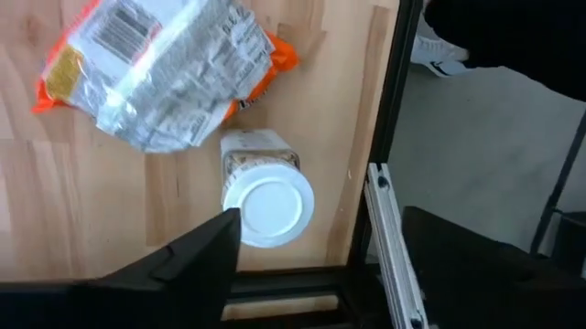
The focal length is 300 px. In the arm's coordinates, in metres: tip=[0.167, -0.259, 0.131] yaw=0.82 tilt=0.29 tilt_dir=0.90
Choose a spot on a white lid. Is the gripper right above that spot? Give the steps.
White lid: at (266, 209)
Spot straight below the gripper: (296, 185)
Error right in the image: about -0.014 m
Error up in the image: about -0.009 m
Image right, in the arm's axes = (cos(yaw), sin(yaw)) = (cos(0.82), sin(0.82)) = (0.682, 0.731)
Image up, in the arm's axes = (-sin(yaw), cos(yaw)) = (-0.731, 0.682)
Move = error right * image right + error up * image up = -0.014 * (0.682, 0.731) + (-0.009) * (-0.731, 0.682) = (-0.003, -0.016) m
New position = tip + move = (0.167, -0.259) + (-0.003, -0.016) = (0.164, -0.275) m
Distance to move = sqrt((-0.003)^2 + (-0.016)^2) = 0.016 m
Lined up (within 0.02 m)? 0.016 < 0.02, so yes
